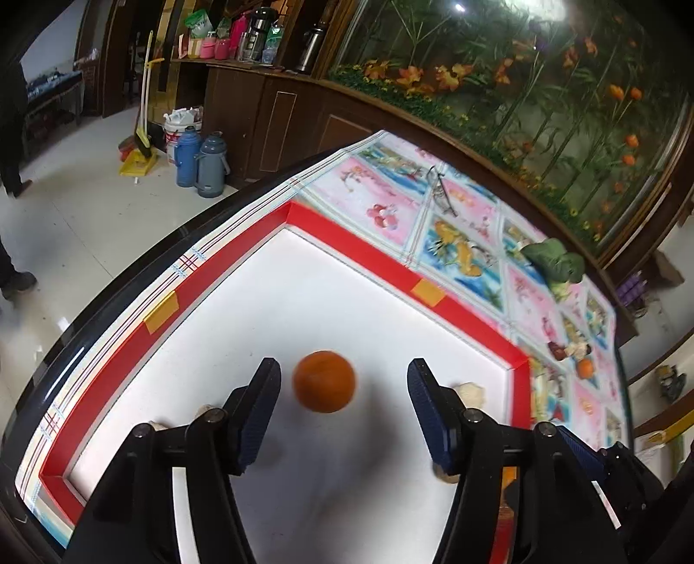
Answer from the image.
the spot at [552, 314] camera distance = 32 cm
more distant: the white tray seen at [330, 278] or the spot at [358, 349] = the white tray seen at [330, 278]
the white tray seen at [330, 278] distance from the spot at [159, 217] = 130 cm
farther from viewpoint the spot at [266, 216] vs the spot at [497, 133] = the spot at [497, 133]
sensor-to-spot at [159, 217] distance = 106 cm
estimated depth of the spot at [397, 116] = 93 cm
